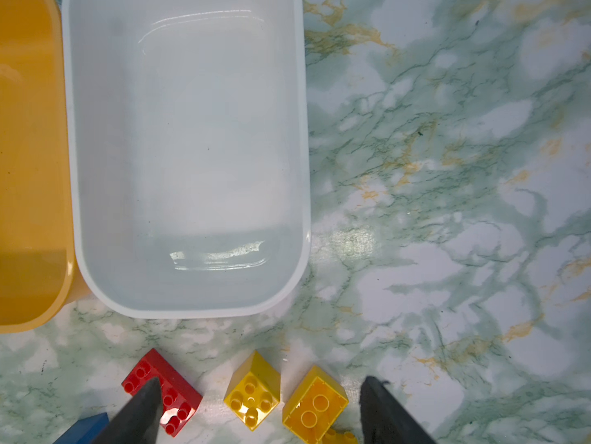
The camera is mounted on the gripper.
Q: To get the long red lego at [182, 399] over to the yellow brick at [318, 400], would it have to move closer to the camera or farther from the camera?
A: closer
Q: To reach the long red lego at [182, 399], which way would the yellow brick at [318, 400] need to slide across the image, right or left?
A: left
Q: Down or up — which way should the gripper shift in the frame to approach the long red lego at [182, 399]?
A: down
